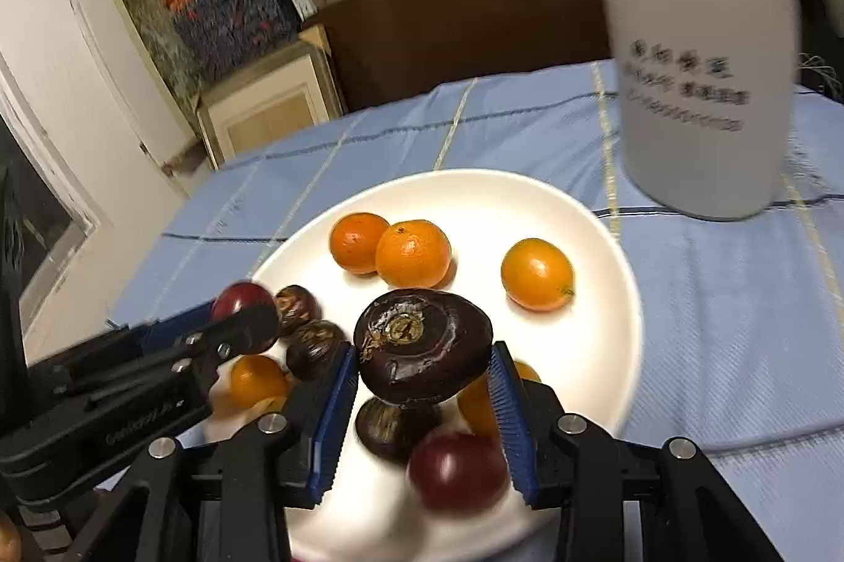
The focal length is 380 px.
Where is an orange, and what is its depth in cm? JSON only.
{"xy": [537, 273], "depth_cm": 18.4}
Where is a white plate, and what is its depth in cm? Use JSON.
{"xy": [584, 348], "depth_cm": 17.2}
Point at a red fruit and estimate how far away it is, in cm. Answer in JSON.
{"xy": [457, 472], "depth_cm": 12.4}
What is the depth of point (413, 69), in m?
0.975
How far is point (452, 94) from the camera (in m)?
0.447
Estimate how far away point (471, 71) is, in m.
0.940
